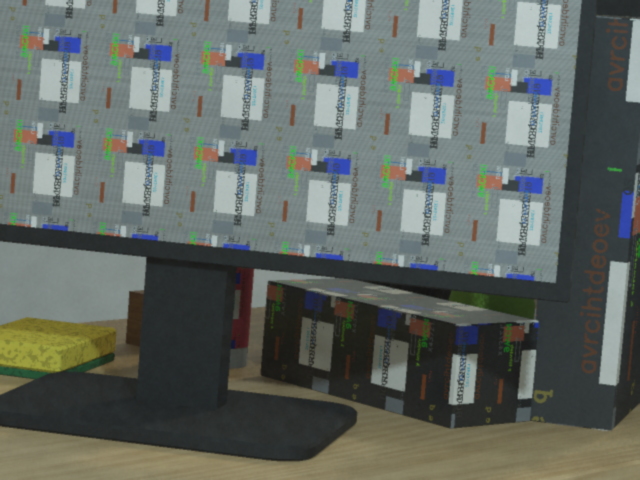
Input: For this image, is the spot at 342,1 less than 0.9 m away from the camera? Reply YES or NO.
Output: NO.
Input: How much distance separates the camera from the spot at 317,100? Give it in m. Just the number.
Output: 1.49
Input: Find the distance between the box at 400,351 and the camera. Give it in m. Just the number.
Output: 1.62
Input: Checking: how far is the sponge at 53,347 from my camera right now? Give it in m. Just the number.
Output: 1.64
Input: I'd like the distance from the camera to the spot at 174,102. Give it in m. Just the number.
Output: 1.51
Input: Guess how far the spot at 571,228 is from the lens. Give it in m. Just the number.
Output: 1.46
Input: What's the depth of the spot at 538,318 in this frame? Give it in m. Just the number.
Output: 1.63
